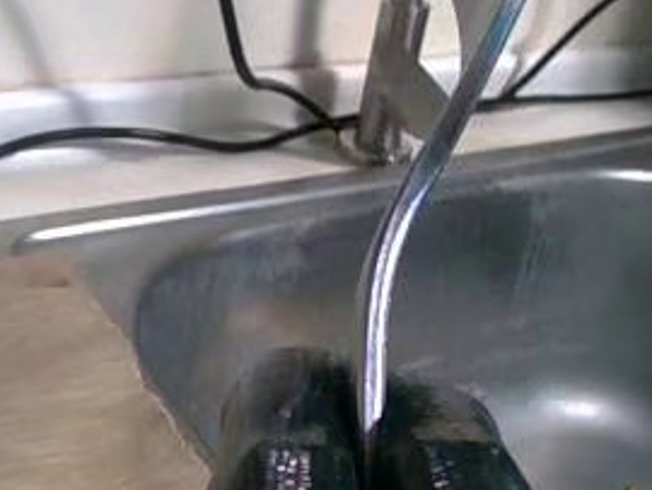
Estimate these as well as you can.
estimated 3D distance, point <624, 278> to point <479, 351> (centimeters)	11
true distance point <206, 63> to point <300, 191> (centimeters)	10
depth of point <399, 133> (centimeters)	57
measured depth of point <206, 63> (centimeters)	56
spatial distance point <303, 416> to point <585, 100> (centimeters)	70
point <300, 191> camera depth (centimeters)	52
